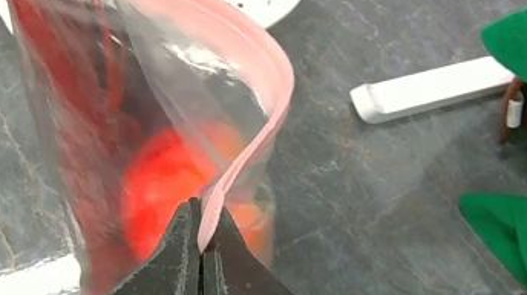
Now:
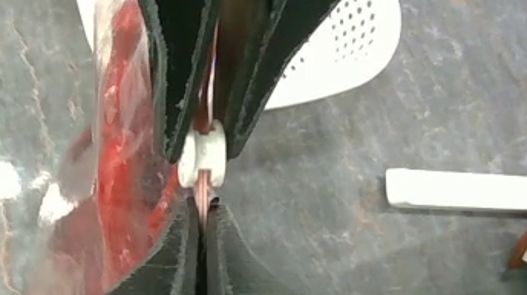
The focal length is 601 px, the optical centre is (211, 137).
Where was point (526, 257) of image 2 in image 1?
[509, 123]
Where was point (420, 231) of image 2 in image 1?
[405, 138]
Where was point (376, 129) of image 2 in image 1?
[331, 61]
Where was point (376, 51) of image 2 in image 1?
out of view
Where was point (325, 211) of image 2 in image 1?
[306, 148]
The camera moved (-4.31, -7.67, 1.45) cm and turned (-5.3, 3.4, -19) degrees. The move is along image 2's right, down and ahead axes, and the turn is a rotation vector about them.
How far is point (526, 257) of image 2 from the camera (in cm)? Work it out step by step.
Match in image 1: (509, 123)
Lens distortion: small
Corrected for the turn = (509, 123) rotated by (5.3, -3.4, 19) degrees = (464, 159)
Disparity in y = 159 − 257 = -98 px
Pixels from centre = 159 − 137 = 22 px
Depth = (focal length × move down − pixels from centre × move ahead) / disparity = (601 × (-7.67) − 22 × 1.45) / (-98) = (-4609.67 − 31.9) / (-98) = -4641.57 / (-98) = 47.4 cm
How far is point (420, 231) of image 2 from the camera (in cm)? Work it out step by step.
Match in image 1: (405, 138)
Lens distortion: small
Corrected for the turn = (405, 138) rotated by (5.3, -3.4, 19) degrees = (365, 140)
Disparity in y = 140 − 231 = -91 px
Pixels from centre = 140 − 137 = 3 px
Depth = (focal length × move down − pixels from centre × move ahead) / disparity = (601 × (-7.67) − 3 × 1.45) / (-91) = (-4609.67 − 4.35) / (-91) = -4614.02 / (-91) = 50.7 cm
